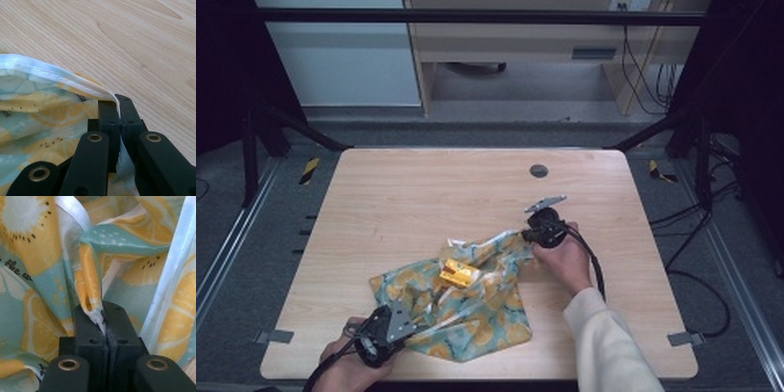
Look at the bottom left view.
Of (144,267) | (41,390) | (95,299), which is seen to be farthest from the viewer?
(144,267)

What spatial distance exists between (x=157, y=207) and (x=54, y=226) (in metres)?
0.044

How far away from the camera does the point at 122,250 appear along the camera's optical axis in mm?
102

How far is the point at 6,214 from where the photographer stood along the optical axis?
115mm

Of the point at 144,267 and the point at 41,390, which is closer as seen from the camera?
the point at 41,390

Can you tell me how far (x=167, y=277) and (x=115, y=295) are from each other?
0.085 ft

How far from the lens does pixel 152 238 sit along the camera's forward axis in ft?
0.367

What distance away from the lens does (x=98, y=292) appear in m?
0.093

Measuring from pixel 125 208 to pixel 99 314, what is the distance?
0.072m

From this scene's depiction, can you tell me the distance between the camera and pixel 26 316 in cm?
9.8

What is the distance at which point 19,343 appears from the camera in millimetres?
97

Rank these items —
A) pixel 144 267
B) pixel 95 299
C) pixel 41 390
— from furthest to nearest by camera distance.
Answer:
1. pixel 144 267
2. pixel 95 299
3. pixel 41 390

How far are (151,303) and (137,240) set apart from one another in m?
0.026

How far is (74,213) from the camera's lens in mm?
99

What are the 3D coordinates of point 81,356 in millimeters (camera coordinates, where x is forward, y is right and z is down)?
(77, -5, 19)

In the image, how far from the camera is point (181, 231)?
10.1 centimetres

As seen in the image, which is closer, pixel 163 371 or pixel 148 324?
pixel 163 371

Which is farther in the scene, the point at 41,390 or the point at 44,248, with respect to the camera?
the point at 44,248

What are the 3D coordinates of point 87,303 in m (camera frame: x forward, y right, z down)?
(0.094, -0.004, 0.004)

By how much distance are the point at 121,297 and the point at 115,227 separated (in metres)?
0.030

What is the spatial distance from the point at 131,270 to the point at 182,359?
4.2cm

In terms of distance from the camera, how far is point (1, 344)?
9.4cm

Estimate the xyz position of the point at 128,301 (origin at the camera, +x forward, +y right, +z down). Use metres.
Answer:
(0.115, 0.013, 0.003)
